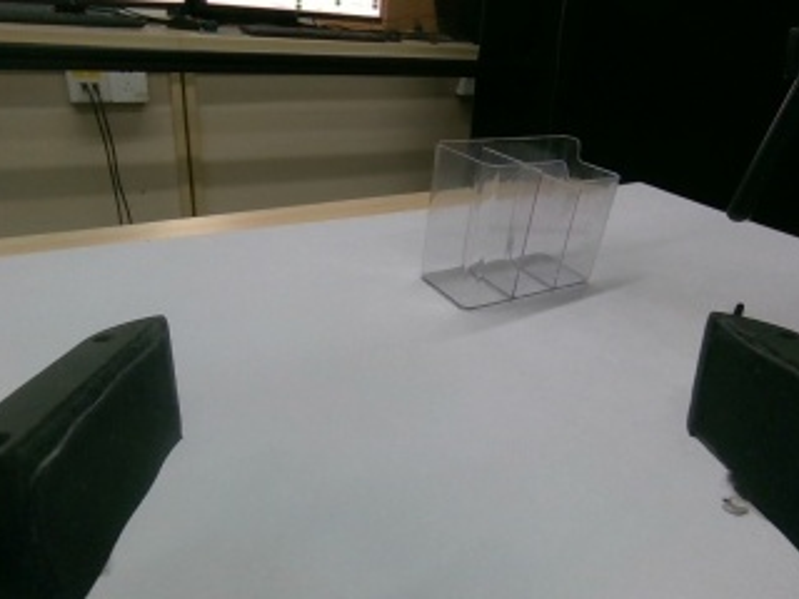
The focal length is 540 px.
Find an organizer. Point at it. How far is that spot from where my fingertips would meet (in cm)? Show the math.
Where the fingertips would meet: at (426, 336), depth ≈ 11.4 cm
Organizer: at (520, 218), depth ≈ 34.9 cm
Forward = object depth − fingertip depth = 34.9 − 11.4 = 23.5 cm
Right of the fingertips ≈ 8.0 cm
Down from the fingertips ≈ -6.0 cm
Distance = √(forward² + right² + down²) = √(23.5² + 8.0² + (-6.0)²) = 25.5 cm
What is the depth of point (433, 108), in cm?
178.1
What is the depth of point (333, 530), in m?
0.208
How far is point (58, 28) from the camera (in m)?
1.160
